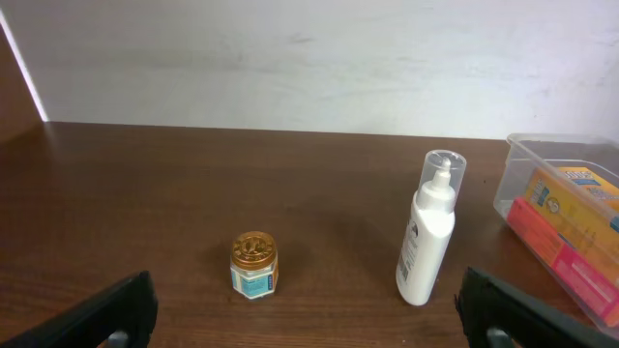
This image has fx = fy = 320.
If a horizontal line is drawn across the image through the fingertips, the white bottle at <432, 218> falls above it.
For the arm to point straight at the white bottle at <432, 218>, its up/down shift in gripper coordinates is 6.3 centimetres down.
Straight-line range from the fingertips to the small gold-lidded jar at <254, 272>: 18.4 centimetres.
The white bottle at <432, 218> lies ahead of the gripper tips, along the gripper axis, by 12.9 centimetres.
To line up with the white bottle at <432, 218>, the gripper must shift right.
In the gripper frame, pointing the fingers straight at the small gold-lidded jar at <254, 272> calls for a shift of 4.7 centimetres to the left and 11.9 centimetres down.
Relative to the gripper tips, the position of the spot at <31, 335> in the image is lower.
